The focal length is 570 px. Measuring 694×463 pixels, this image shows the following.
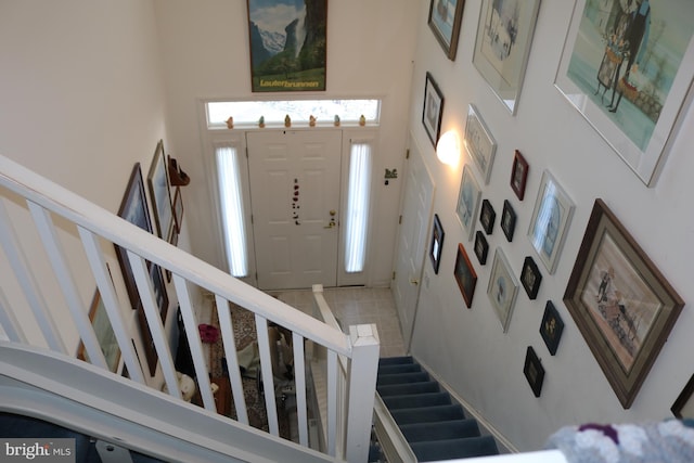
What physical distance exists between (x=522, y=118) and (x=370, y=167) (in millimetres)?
2965

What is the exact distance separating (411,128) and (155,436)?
412 centimetres

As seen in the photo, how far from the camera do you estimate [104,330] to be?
10.2 feet

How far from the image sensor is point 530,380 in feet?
9.13

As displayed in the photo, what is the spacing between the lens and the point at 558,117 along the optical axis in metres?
2.47

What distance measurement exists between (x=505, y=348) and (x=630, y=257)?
51.4 inches

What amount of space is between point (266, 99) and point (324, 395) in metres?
2.73

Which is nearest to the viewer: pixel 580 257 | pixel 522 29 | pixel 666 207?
pixel 666 207

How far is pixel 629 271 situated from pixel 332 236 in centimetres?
440

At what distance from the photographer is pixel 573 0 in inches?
91.6

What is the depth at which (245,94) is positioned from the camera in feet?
17.0

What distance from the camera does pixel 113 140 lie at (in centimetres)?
334

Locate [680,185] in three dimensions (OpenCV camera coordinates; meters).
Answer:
(1.01, -0.14, 1.74)

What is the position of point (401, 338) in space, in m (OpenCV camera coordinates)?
(0.57, 1.12, 6.00)

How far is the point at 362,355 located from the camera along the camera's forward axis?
1.71 meters

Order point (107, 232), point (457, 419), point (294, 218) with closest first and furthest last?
1. point (107, 232)
2. point (457, 419)
3. point (294, 218)

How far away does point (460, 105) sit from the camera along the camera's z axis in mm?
3850

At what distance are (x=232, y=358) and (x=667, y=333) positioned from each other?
1349 millimetres

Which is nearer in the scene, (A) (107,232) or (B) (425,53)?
(A) (107,232)

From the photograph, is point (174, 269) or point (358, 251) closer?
point (174, 269)

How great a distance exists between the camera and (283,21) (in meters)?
4.81

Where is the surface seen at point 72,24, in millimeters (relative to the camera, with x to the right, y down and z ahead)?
(-1339, -1009, 2797)

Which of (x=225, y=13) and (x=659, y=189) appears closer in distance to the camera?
(x=659, y=189)
